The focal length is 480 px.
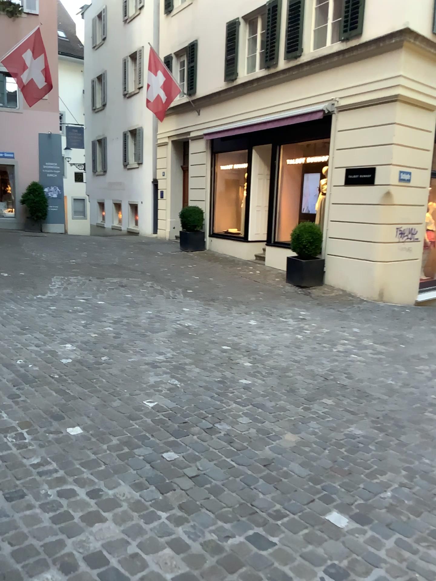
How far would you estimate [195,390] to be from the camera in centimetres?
368

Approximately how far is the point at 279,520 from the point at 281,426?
105cm

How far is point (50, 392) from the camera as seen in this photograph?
331cm

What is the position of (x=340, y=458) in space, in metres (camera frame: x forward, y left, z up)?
(2.82, -0.72, -1.02)

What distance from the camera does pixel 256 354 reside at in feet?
16.1

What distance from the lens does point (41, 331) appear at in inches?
191

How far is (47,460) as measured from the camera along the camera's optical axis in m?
2.43

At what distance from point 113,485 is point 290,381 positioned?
2.23 metres

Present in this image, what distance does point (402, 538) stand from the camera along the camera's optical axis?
6.98 feet

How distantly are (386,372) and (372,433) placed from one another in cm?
165

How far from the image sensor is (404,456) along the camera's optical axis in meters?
2.95

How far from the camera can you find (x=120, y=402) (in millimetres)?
3273

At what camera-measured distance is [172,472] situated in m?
2.45

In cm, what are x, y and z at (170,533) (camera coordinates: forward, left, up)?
(198, 19, -102)

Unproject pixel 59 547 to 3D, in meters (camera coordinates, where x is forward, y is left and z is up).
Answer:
(1.82, 0.60, -0.99)

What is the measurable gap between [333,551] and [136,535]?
81 cm
